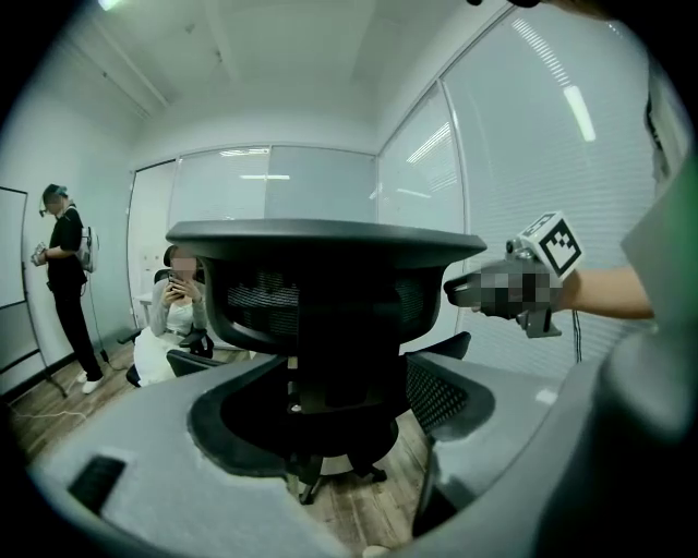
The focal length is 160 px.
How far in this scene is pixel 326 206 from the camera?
1.732 meters

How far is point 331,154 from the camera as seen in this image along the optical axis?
1670 millimetres

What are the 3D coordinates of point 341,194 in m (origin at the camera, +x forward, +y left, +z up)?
(1.755, 0.093, 0.932)

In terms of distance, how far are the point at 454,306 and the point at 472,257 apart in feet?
0.956

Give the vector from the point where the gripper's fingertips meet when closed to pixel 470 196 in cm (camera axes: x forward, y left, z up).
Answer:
(59.1, -62.2, 47.2)

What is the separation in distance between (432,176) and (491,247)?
65.0 centimetres

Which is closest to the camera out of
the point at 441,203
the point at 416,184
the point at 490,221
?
the point at 490,221

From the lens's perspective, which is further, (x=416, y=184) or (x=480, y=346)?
(x=416, y=184)

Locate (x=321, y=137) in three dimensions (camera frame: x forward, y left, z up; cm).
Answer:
(161.7, 34.6, 166.4)

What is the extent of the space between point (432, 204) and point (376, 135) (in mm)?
1567

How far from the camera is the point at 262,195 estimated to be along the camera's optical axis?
1560mm

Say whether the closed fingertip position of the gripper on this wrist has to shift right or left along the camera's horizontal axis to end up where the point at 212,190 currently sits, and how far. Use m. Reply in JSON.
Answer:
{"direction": "left", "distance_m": 1.565}

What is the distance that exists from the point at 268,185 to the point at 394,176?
132.4 centimetres

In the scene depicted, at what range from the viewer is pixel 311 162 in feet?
5.364

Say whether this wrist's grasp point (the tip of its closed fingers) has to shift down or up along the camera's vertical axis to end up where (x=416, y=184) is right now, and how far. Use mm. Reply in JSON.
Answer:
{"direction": "up", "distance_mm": 769}

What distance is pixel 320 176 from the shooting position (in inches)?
66.00

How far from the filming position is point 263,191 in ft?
5.107

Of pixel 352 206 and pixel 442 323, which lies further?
pixel 352 206

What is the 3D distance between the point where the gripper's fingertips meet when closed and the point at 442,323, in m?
1.016

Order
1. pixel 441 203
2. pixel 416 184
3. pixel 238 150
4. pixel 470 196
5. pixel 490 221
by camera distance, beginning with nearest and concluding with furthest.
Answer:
pixel 490 221, pixel 470 196, pixel 441 203, pixel 416 184, pixel 238 150

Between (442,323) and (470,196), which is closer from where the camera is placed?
(470,196)

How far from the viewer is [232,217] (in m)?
1.514

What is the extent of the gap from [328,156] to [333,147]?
13.6 centimetres

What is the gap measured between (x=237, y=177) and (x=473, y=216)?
7.194 feet

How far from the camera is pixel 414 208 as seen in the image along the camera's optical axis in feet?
3.841

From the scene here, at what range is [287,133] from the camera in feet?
4.980

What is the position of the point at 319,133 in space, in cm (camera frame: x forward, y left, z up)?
(160.5, 37.5, 173.1)
